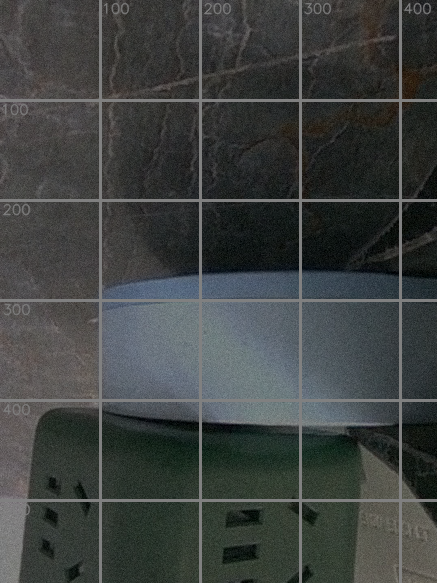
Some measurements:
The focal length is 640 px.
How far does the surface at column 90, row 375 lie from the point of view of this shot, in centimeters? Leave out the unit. 26.6
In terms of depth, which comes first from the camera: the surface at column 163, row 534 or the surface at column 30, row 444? surface at column 163, row 534
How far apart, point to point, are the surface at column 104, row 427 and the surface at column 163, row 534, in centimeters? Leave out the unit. 2.6
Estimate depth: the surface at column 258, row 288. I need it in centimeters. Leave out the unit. 11.4
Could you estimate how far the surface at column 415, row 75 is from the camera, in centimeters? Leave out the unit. 12.1
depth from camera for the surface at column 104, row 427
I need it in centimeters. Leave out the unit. 12.1
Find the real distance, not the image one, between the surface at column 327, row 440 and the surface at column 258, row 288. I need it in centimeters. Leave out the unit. 3.5
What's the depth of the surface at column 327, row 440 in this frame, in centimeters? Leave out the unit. 12.4
